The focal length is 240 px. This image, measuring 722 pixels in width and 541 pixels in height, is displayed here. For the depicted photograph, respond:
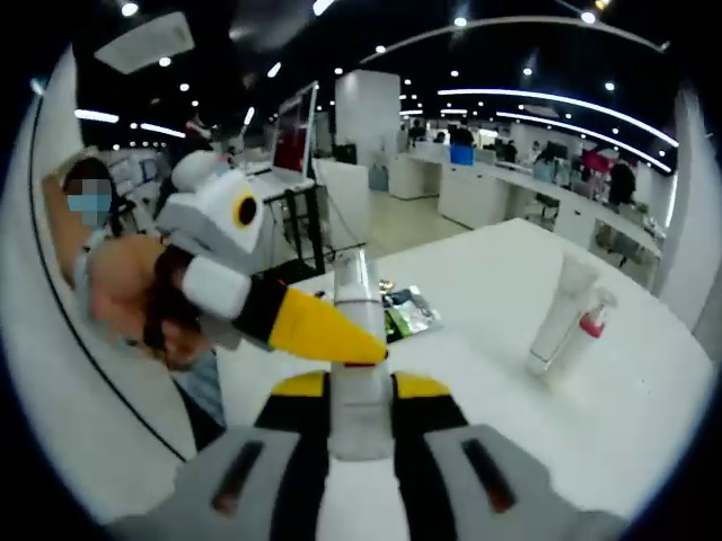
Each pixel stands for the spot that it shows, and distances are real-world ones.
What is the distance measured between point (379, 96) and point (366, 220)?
3.261 metres

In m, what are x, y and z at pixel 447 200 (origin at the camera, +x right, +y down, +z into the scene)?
(1.096, -0.874, 2.829)

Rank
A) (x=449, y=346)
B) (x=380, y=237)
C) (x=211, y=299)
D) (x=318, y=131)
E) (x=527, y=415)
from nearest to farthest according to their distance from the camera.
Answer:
(x=211, y=299), (x=527, y=415), (x=449, y=346), (x=380, y=237), (x=318, y=131)

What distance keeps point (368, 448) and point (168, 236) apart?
18.1 cm

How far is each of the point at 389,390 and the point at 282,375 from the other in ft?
0.822

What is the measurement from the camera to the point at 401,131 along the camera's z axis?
337.3 cm

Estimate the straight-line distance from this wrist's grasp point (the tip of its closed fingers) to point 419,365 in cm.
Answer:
21.3

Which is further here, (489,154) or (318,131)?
(318,131)

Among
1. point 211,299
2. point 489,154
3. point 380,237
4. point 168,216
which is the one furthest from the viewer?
point 489,154

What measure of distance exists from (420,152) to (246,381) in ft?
11.476

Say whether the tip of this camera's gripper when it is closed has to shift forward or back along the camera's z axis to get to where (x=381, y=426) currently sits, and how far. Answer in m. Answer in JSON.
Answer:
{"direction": "back", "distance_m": 0.041}

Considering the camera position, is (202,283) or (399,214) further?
(399,214)

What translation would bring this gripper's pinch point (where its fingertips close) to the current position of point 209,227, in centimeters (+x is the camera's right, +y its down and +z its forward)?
(-11.0, -8.2, 0.1)

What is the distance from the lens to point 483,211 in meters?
2.405

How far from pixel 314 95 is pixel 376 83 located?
4.481 meters

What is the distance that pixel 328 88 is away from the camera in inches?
164.18

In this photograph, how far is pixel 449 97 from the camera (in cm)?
447.0

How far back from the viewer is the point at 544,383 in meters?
0.244

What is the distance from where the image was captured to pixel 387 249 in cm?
225.8

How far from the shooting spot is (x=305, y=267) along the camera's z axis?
1698 mm

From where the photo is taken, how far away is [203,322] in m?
0.099

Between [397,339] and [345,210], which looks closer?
[397,339]

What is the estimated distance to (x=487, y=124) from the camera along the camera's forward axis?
183.17 inches

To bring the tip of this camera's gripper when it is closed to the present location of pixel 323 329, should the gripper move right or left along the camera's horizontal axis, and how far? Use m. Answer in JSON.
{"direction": "left", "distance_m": 0.026}

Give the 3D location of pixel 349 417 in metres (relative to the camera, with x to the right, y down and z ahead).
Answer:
(-0.006, 0.065, 0.088)

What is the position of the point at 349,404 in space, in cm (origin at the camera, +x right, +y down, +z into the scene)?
(-0.6, 5.9, 9.0)

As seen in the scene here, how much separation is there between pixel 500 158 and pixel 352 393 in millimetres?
5662
